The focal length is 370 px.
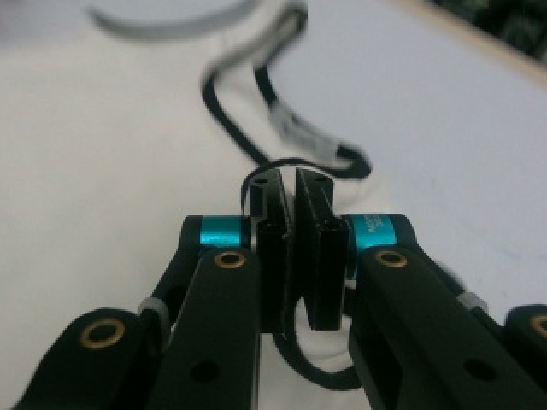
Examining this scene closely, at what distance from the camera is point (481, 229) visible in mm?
222

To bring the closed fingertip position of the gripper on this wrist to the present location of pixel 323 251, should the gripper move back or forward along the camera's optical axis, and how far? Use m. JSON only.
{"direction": "back", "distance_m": 0.030}

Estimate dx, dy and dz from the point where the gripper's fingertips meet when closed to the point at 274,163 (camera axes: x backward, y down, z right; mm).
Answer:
(-114, -32, -2)

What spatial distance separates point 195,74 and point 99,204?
0.13 meters

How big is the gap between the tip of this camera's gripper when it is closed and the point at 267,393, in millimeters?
76

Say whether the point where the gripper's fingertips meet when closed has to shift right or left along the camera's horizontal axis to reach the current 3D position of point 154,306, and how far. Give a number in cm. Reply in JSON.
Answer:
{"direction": "left", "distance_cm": 2.4}

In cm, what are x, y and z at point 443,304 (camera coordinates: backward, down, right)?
(-6.3, 1.6, 2.8)

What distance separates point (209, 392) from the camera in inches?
1.79

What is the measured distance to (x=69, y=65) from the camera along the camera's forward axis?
25.5 cm

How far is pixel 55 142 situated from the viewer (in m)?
0.21

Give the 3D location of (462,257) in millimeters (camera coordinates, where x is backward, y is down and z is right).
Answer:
(-207, 28, 102)

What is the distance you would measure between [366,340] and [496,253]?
17.2cm

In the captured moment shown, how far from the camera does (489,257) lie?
0.689 ft

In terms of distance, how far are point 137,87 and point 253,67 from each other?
0.09 m

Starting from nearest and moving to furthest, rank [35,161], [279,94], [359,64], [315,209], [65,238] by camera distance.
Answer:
[315,209] → [65,238] → [35,161] → [279,94] → [359,64]

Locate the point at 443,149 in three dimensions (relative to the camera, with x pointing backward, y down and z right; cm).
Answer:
(-26.2, -3.8, 11.7)

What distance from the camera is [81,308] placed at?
0.500ft

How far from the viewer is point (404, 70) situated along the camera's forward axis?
0.32 meters

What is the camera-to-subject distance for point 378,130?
0.864 feet

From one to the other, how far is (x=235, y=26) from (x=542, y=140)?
0.26 metres

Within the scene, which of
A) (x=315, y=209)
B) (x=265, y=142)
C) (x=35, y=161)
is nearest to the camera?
(x=315, y=209)

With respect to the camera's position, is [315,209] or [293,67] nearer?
[315,209]

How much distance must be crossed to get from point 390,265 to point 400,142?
0.670 ft

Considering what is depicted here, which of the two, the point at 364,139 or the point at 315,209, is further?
the point at 364,139

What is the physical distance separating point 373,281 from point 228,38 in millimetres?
293

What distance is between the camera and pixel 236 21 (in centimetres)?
33.2

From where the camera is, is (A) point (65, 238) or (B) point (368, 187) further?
(B) point (368, 187)
